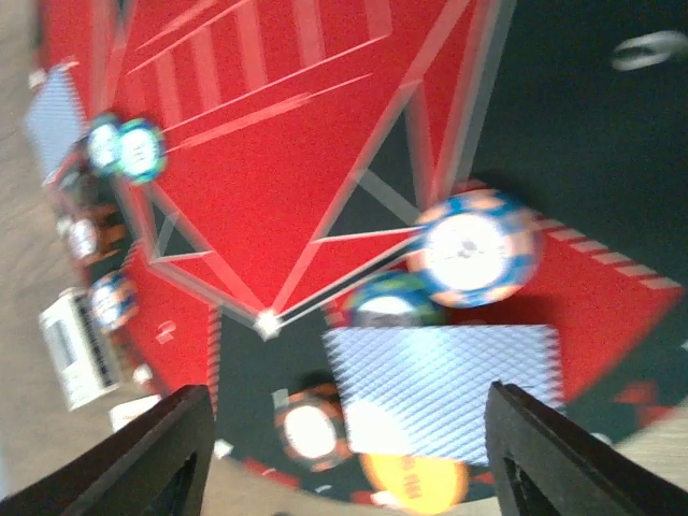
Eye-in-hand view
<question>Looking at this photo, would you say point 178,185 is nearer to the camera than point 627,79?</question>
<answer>No</answer>
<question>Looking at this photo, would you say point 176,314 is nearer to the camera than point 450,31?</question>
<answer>No</answer>
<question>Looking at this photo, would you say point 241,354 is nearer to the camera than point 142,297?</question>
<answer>Yes</answer>
